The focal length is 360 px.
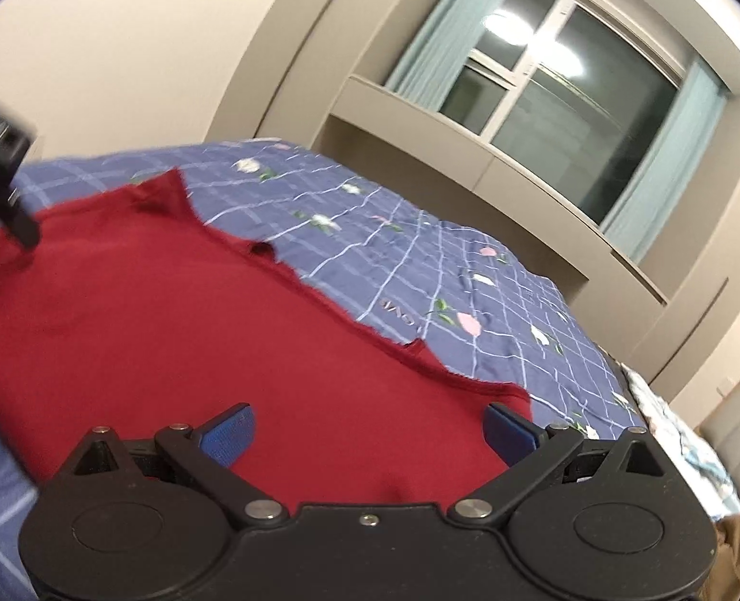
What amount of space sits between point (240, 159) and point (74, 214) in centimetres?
43.7

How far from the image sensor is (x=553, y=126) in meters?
1.823

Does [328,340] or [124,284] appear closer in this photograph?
[124,284]

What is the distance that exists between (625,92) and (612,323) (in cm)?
163.3

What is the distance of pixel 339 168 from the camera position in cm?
93.6

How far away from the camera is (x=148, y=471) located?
0.074 meters

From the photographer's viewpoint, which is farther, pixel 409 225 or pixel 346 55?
pixel 346 55

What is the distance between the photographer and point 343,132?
1.525 meters

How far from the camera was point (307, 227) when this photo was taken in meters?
0.458

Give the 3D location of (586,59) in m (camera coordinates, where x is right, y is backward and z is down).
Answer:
(1.392, -1.603, -1.594)

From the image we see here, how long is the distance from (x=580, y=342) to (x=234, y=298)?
695 mm

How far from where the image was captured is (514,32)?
5.168 feet

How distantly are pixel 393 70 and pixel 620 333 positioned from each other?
5.842 feet

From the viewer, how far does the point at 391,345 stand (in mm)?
289

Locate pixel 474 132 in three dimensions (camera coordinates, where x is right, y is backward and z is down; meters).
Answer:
(0.607, -1.864, -0.984)

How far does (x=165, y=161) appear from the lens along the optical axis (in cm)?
41.5

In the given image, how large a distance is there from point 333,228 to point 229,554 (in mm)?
490

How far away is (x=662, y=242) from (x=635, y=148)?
741 mm

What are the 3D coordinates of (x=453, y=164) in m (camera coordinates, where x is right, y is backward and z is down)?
(0.337, -1.352, -0.553)

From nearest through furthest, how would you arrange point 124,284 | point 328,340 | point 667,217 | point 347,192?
point 124,284 < point 328,340 < point 347,192 < point 667,217

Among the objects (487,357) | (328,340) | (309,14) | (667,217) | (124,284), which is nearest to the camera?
(124,284)

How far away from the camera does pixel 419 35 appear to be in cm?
148.7

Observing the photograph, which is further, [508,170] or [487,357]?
[508,170]
